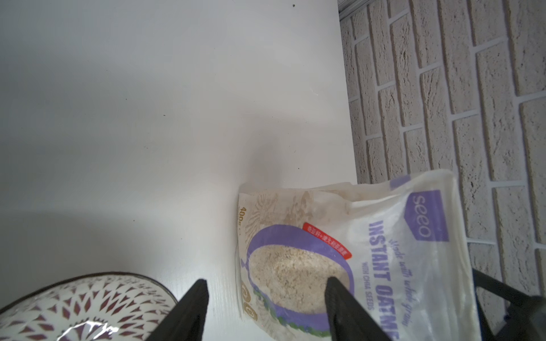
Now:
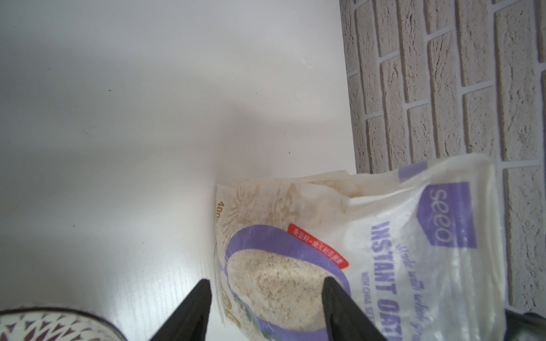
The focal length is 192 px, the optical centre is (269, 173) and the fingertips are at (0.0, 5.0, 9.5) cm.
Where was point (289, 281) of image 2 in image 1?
[303, 271]
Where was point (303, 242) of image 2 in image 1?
[315, 237]
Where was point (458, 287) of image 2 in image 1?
[437, 273]
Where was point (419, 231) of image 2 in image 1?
[406, 228]
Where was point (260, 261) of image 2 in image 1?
[278, 254]
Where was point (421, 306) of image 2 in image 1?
[409, 289]
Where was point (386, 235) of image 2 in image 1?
[380, 231]
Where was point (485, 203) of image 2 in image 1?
[452, 205]
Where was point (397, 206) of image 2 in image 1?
[389, 208]
